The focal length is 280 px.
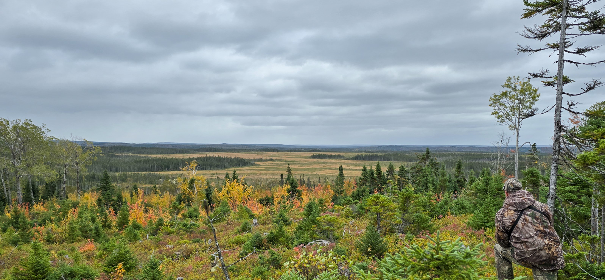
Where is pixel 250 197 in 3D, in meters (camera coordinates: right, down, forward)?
(-8.84, 9.73, 46.42)

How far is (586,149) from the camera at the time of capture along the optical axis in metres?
8.71

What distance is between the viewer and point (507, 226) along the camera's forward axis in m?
4.85

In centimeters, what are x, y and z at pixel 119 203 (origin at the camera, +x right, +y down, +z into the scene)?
(-2486, 871, 3707)

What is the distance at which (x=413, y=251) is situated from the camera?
3.04 meters

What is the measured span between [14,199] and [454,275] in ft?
195

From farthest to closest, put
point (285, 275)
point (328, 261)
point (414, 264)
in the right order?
point (328, 261)
point (285, 275)
point (414, 264)

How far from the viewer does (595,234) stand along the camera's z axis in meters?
8.27

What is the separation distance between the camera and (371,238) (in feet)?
36.5

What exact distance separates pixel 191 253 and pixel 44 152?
126 feet

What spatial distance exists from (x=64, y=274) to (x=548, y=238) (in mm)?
14834

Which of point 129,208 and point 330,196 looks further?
point 330,196

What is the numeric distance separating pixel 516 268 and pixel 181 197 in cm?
4075

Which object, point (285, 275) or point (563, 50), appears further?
point (563, 50)

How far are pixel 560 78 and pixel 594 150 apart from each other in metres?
2.97

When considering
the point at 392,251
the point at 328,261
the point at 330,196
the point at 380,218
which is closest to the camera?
the point at 328,261

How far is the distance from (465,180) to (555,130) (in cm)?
4304

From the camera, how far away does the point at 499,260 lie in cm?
506

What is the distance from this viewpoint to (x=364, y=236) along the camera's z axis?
1136 centimetres

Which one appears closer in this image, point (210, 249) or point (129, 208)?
point (210, 249)

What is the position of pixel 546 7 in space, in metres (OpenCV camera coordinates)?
(7.83, -4.24, 9.48)

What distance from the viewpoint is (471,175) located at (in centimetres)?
4519

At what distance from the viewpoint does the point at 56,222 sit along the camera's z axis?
2430 centimetres
